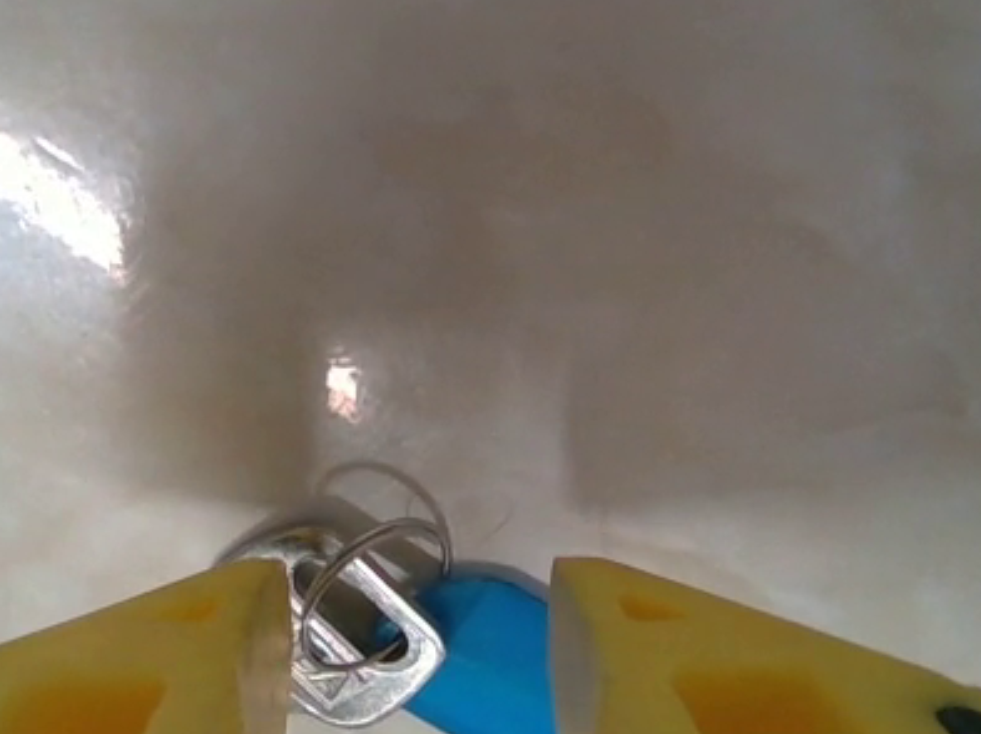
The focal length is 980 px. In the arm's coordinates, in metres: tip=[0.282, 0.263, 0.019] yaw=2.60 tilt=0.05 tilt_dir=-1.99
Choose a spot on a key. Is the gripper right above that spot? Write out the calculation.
Key: at (479, 658)
Where the gripper would land: (422, 524)
Offset right in the picture ≈ 0.006 m
Offset up in the picture ≈ -0.014 m
Picture right, in the arm's axes = (cos(yaw), sin(yaw)) = (cos(2.60), sin(2.60)) = (-0.857, 0.516)
Picture up, in the arm's axes = (-sin(yaw), cos(yaw)) = (-0.516, -0.857)
Move = offset right × picture right + offset up × picture up = 0.006 × (-0.857, 0.516) + (-0.014) × (-0.516, -0.857) = (0.002, 0.015) m
Goal = tip + move = (0.282, 0.263) + (0.002, 0.015) = (0.284, 0.278) m
Distance to move = √(0.002² + 0.015²) = 0.015 m
Lined up (within 0.02 m)? 0.015 < 0.02, so yes
